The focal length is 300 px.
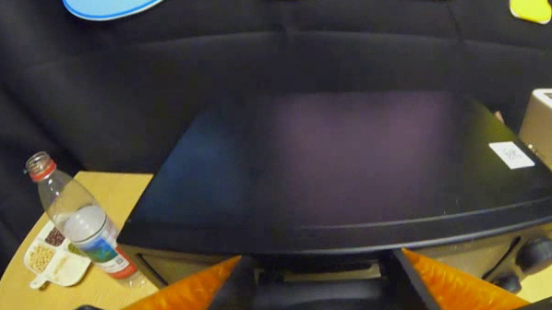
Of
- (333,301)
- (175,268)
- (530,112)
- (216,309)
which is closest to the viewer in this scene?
(216,309)

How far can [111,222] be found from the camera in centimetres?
30.5

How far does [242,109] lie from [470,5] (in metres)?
0.488

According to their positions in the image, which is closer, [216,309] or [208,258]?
[216,309]

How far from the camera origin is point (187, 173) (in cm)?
22.9

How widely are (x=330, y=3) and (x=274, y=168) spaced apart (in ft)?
1.256

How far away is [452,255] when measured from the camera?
15.4 centimetres

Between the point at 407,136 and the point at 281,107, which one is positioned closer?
the point at 407,136

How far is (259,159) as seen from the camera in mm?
236

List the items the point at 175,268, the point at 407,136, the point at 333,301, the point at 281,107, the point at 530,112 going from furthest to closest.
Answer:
the point at 530,112 → the point at 281,107 → the point at 407,136 → the point at 175,268 → the point at 333,301

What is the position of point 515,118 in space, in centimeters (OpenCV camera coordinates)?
(57.0, -9.4, 55.7)

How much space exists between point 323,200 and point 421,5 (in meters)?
0.471

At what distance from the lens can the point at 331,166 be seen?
0.714ft

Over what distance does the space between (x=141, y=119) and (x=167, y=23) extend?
0.749 feet

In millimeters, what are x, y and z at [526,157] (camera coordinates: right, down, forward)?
(212, 6, 194)

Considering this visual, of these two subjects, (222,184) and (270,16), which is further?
(270,16)

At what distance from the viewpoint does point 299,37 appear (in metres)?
0.481

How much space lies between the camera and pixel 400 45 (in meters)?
0.479

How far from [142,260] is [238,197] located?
0.283 feet

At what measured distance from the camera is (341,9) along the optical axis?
44.8cm

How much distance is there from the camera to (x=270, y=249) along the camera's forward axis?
0.160 meters

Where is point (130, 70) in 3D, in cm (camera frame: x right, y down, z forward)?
(-28.9, -18.0, 52.1)

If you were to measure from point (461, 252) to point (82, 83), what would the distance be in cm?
69.4
